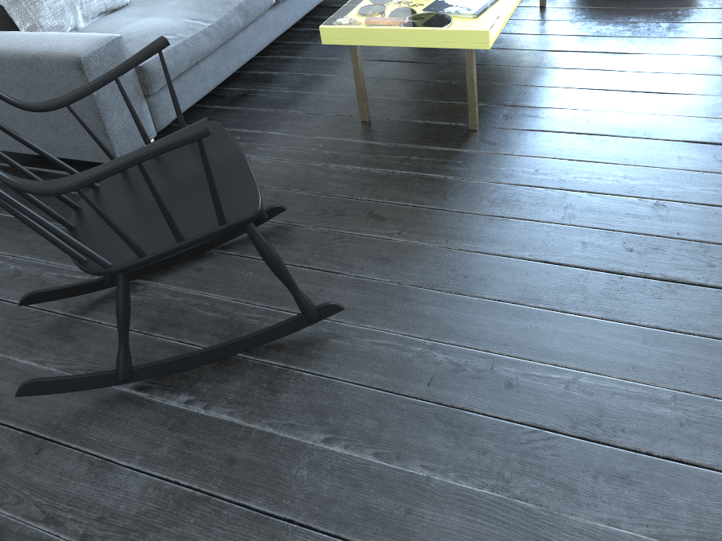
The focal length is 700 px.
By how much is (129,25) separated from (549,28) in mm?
1819

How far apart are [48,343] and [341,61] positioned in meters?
1.81

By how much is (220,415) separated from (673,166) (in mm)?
1503

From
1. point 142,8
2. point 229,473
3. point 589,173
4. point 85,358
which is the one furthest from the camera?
point 142,8

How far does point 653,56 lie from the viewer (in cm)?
271

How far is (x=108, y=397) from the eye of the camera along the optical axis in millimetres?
1708

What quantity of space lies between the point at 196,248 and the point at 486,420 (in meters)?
1.01

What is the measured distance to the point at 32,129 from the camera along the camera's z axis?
98.3 inches

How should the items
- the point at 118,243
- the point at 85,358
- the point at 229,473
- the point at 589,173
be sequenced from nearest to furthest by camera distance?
1. the point at 229,473
2. the point at 118,243
3. the point at 85,358
4. the point at 589,173

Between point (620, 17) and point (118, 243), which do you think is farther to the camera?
point (620, 17)

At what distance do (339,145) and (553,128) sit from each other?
0.75 meters

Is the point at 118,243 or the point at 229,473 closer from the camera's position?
the point at 229,473

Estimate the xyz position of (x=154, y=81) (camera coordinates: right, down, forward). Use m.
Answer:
(-0.74, -0.68, 2.47)

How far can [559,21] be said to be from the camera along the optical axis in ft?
10.3

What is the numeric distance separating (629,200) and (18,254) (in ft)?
6.16

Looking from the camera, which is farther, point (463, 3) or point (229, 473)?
point (463, 3)

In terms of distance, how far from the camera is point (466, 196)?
2.14 metres

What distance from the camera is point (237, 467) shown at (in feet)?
4.94

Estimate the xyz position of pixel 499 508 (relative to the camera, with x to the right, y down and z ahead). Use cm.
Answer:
(26, 44, 135)

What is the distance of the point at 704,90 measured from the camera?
2.45m

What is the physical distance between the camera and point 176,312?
6.27 feet

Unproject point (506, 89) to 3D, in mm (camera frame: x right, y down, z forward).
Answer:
(567, -702, 2660)

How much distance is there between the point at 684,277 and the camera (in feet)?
5.71
